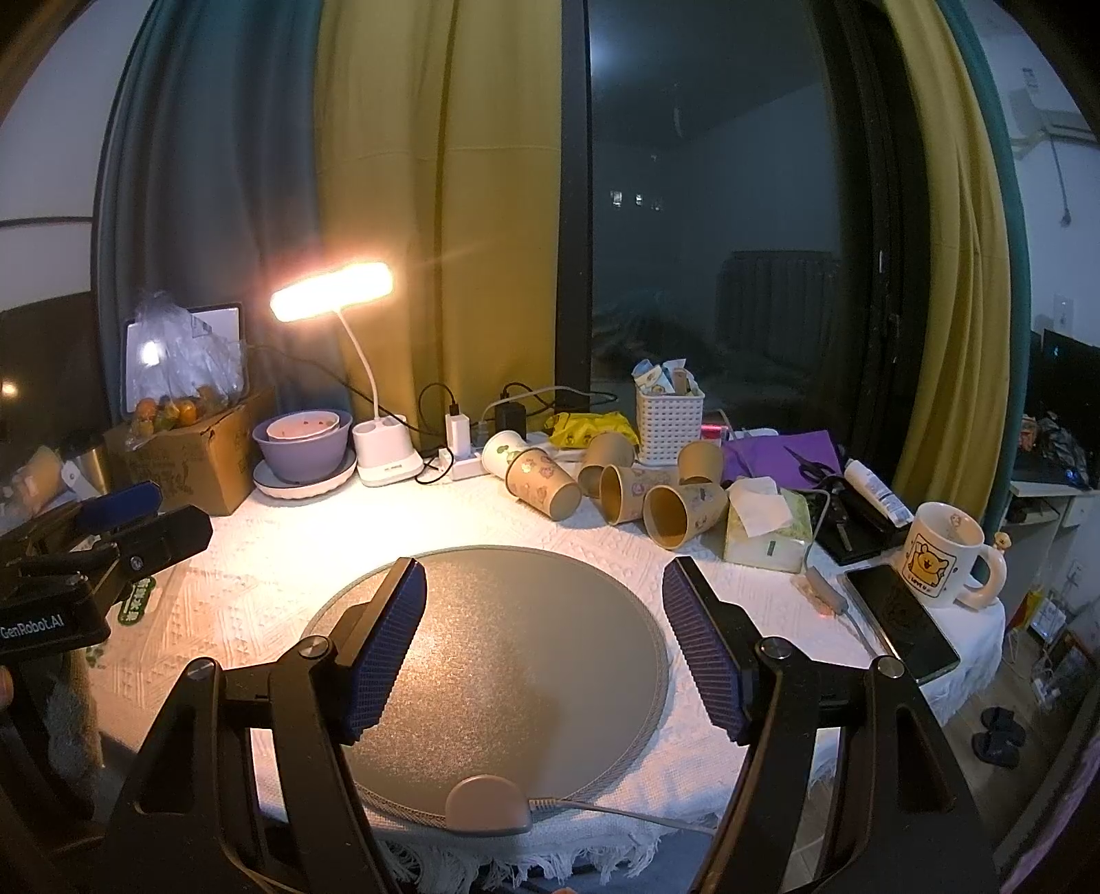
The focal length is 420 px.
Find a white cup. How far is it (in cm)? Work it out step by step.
Pixel: (502, 450)
Opposite edges: (486, 472), (516, 432)
Span in pixels = sqrt((516 - 486)**2 + (472 - 432)**2) = 50 px
Actual span ~ 7.1 cm
Distance = focal length * actual span / span in pixels = 420 * 7.1 / 50 = 59.6 cm
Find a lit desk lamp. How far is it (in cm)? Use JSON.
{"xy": [333, 292], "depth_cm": 43.5}
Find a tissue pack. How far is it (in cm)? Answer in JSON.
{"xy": [763, 526], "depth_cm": 38.7}
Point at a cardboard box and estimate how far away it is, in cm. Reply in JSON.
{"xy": [199, 454], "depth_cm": 43.0}
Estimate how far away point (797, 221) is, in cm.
82.4
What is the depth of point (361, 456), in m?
0.619
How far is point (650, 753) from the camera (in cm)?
22.7
